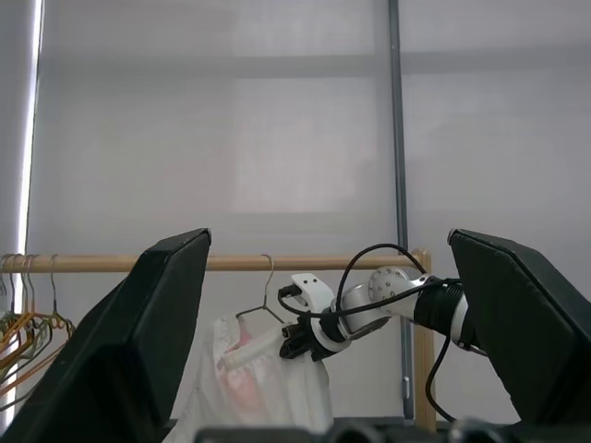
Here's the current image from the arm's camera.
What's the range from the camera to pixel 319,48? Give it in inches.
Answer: 36 inches
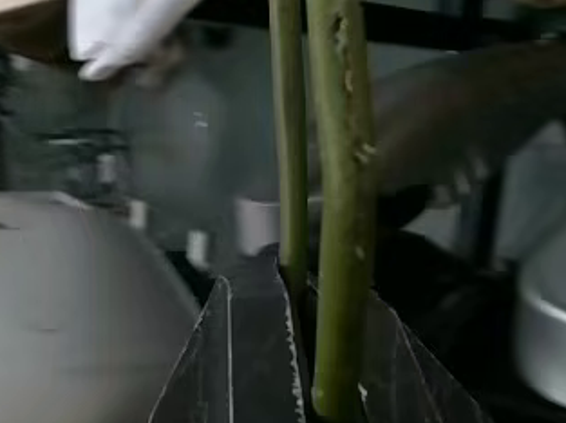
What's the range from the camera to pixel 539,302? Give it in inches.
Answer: 12 inches
